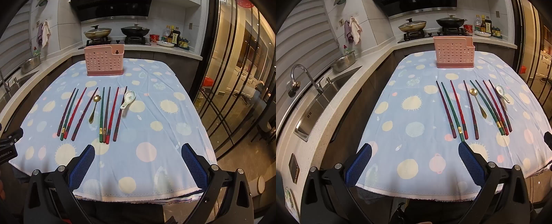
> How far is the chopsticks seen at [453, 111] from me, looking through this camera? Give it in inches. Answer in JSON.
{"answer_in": 10.9}
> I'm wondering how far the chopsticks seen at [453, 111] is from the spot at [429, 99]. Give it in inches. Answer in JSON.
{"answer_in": 3.5}
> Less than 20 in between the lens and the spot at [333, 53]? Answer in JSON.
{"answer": false}
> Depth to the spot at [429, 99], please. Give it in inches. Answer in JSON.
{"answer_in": 12.9}
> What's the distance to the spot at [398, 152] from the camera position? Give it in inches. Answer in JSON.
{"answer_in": 9.2}
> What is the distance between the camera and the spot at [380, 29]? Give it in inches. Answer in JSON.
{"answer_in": 33.2}
